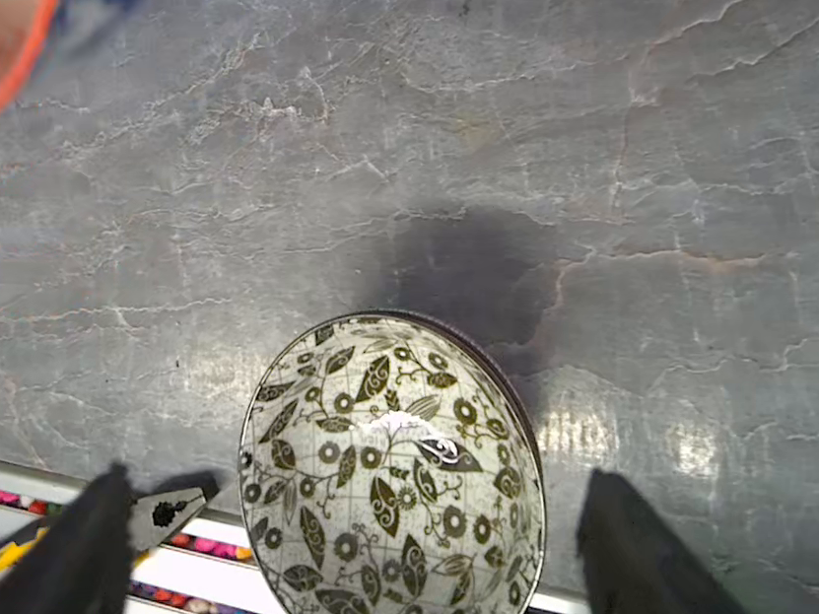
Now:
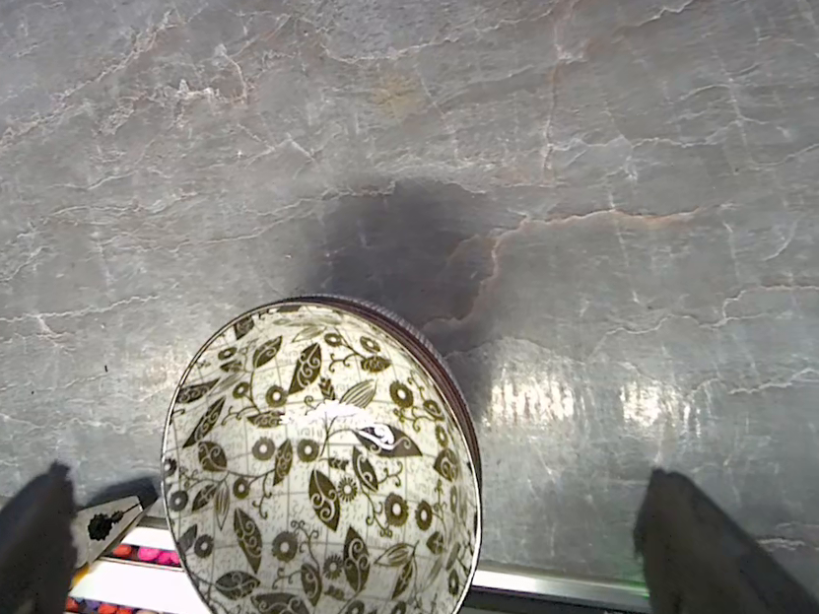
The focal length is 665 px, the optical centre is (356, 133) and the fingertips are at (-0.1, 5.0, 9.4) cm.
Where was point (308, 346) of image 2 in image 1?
[378, 358]
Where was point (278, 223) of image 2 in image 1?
[350, 239]
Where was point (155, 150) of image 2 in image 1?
[237, 161]
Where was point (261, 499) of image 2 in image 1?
[325, 500]
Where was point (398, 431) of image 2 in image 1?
[460, 446]
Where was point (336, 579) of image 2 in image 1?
[394, 582]
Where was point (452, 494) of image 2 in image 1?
[511, 511]
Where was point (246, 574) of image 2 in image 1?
[311, 568]
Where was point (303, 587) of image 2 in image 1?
[363, 587]
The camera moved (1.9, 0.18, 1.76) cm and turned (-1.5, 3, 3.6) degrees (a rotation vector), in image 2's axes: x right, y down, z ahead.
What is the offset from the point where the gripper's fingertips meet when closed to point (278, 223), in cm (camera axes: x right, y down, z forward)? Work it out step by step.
Match in image 1: (350, 239)
Lens distortion: small
With the camera's turn undone = (350, 239) rotated by (1.5, -3, -3.6) degrees = (321, 223)
Shift in x = 321 - 278 = 43 px
Pixels from centre = 321 - 356 = -35 px
Depth = (focal length * move right - pixels from centre * move ahead) / shift = (665 * 1.9 - (-35) * 1.76) / 43 = (1263.5 - (-61.6)) / 43 = 1325.1 / 43 = 30.8 cm
Right of the camera ≈ -3.6 cm
Down from the camera ≈ 3.9 cm
From the fingertips = (right, down, depth) - fingertips = (-3.6, 3.9, 30.8) - (-0.1, 5.0, 9.4) = (-3.5, -1.1, 21.4) cm
If I closed now, would that point be between the fingertips? no
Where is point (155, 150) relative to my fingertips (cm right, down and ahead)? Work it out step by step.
Match in image 1: (237, 161)
Lens distortion: small
With the camera's turn undone = (237, 161) rotated by (1.5, -3, -3.6) degrees = (202, 152)
Shift in x = 202 - 155 = 47 px
Pixels from centre = 202 - 356 = -154 px
Depth = (focal length * move right - pixels from centre * move ahead) / shift = (665 * 1.9 - (-154) * 1.76) / 47 = (1263.5 - (-271.04)) / 47 = 1534.54 / 47 = 32.6 cm
Right of the camera = (x - centre x) * depth / focal length = (155 - 356) * 32.6 / 665 = -9.9 cm
Down from the camera = (y - centre y) * depth / focal length = (150 - 133) * 32.6 / 665 = 0.8 cm
From the fingertips = (right, down, depth) - fingertips = (-9.9, 0.8, 32.6) - (-0.1, 5.0, 9.4) = (-9.8, -4.2, 23.2) cm
If I closed now, would that point be between the fingertips? no
